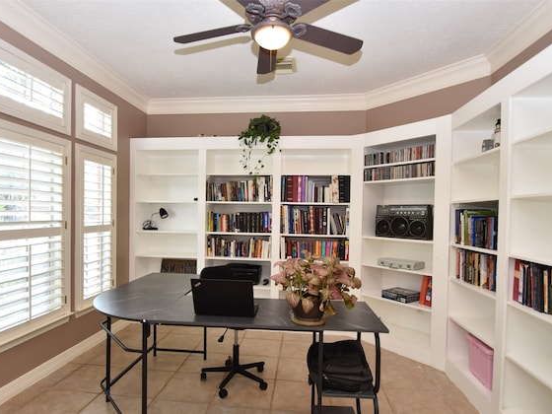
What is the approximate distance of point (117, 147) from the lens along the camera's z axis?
345 centimetres

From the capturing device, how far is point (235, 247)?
12.2ft

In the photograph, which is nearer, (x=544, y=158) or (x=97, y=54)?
(x=544, y=158)

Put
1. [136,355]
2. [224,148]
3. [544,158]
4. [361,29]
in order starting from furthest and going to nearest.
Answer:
1. [224,148]
2. [136,355]
3. [361,29]
4. [544,158]

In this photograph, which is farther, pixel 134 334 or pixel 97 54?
pixel 134 334

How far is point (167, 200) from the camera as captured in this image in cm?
391

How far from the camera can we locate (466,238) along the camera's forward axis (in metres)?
2.55

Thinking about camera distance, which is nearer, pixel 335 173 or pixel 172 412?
pixel 172 412

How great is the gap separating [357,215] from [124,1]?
9.14ft

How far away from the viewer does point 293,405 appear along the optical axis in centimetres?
221

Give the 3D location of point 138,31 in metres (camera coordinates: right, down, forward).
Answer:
(-1.09, -1.40, 2.44)

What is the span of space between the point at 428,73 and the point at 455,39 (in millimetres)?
587

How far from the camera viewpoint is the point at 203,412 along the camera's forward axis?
6.93 feet

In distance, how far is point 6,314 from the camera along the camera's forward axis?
2077mm

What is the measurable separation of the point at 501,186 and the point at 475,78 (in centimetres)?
149

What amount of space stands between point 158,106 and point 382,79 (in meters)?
2.79

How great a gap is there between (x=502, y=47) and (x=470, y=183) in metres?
1.15

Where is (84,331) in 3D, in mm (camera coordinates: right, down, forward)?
(-1840, 1195, 2929)

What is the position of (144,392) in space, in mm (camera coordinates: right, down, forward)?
(-788, 1112, 1835)

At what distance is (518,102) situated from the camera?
6.41 ft

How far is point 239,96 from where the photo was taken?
3800 millimetres

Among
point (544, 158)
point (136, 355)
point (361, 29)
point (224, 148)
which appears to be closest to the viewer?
point (544, 158)

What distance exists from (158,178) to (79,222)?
139cm
